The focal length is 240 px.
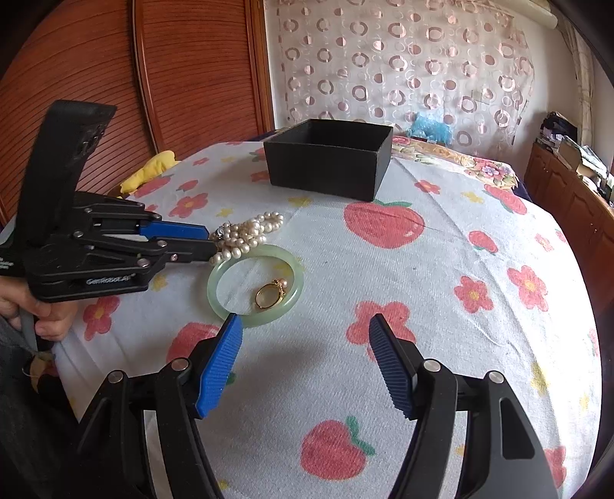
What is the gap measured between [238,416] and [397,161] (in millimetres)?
360

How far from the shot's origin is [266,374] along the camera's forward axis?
0.121 meters

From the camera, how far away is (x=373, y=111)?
1706 millimetres

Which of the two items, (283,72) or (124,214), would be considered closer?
(124,214)

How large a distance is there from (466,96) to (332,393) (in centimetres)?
217.4

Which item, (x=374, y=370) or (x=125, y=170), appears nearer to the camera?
(x=374, y=370)

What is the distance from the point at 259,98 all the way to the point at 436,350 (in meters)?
1.485

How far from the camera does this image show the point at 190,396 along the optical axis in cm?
6.1

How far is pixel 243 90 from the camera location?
1.023 metres

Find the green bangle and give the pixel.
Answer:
(255,284)

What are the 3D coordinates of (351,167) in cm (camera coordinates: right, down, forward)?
(4.5, -8.9, 21.7)

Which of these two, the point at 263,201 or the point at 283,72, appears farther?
the point at 283,72

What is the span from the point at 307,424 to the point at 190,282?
0.448ft

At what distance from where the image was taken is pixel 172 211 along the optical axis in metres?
0.259

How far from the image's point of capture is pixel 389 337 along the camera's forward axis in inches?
3.60

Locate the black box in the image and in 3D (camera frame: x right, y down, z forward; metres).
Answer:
(330, 163), at (0.025, -0.095, 0.223)

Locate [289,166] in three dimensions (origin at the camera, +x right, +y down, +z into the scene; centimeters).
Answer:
(-1.9, -10.2, 24.6)

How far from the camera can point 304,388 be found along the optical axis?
0.114 meters

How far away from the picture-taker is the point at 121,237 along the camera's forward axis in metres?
0.148
